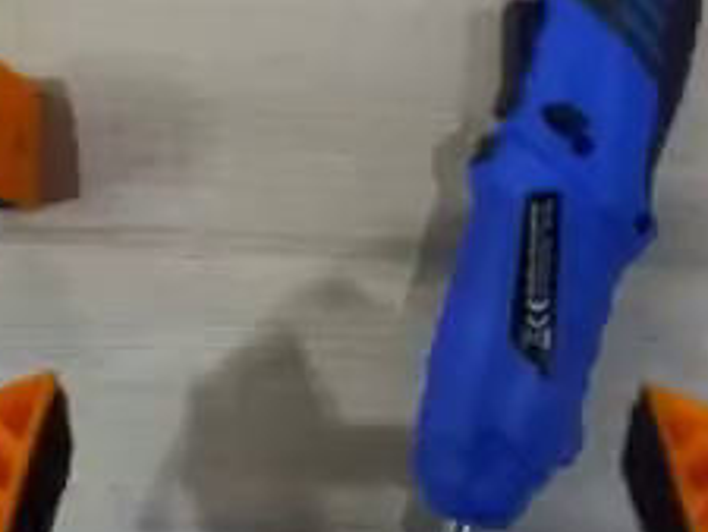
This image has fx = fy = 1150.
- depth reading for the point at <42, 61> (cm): 36
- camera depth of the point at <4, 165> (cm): 32
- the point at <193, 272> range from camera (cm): 36
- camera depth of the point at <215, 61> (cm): 36
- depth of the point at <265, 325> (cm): 36
